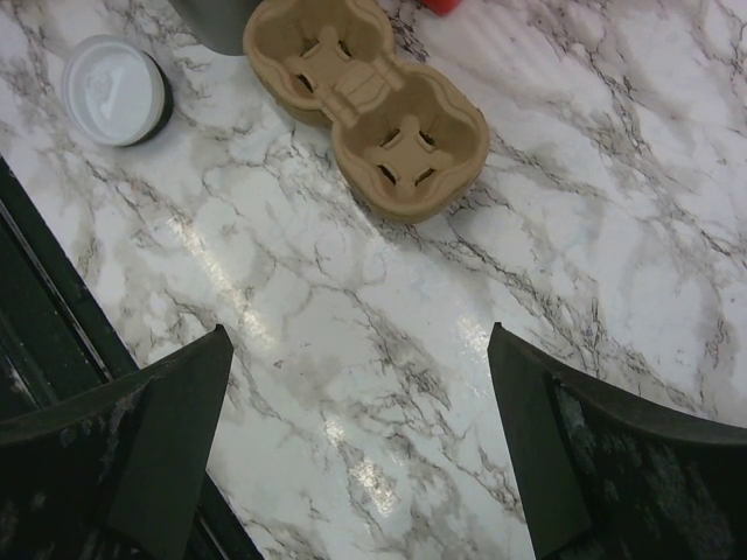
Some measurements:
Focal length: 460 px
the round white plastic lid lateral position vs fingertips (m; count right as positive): -0.232
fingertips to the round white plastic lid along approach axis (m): 0.325
